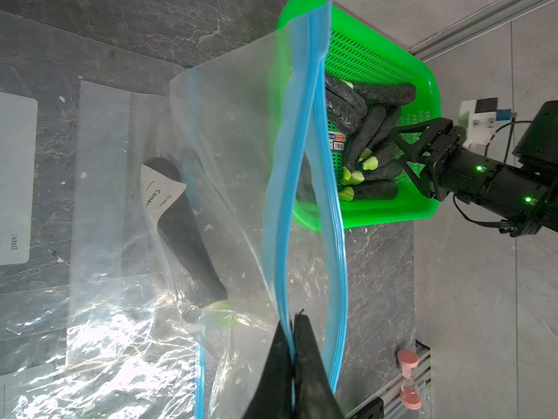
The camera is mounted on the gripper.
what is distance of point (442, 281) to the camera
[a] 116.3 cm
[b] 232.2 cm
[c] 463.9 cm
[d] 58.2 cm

d

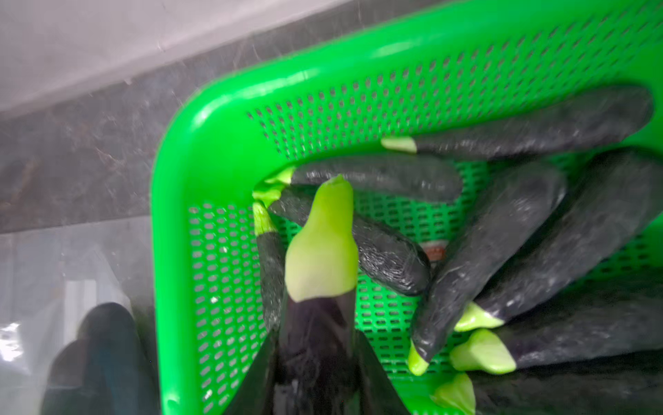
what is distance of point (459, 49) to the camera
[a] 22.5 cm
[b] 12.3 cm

b

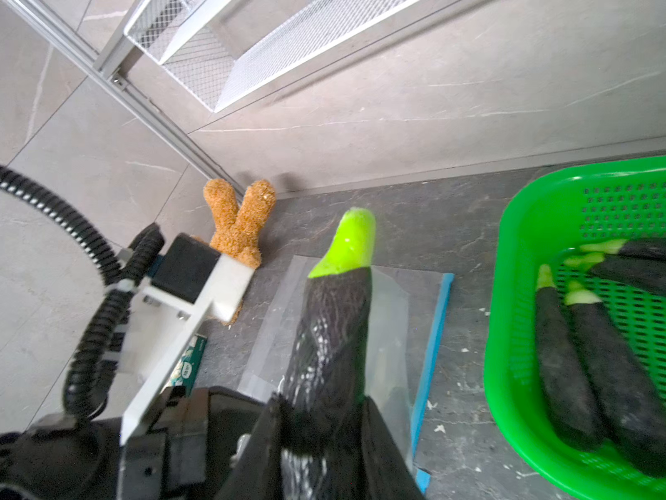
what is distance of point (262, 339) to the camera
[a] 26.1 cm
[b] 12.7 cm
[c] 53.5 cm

c

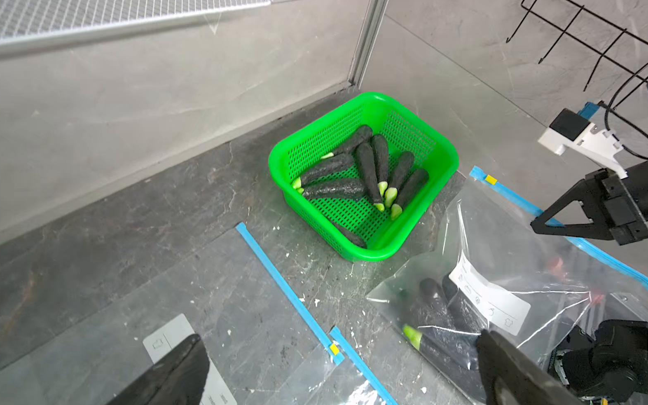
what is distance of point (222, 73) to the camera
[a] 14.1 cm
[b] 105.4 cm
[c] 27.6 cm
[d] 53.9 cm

d

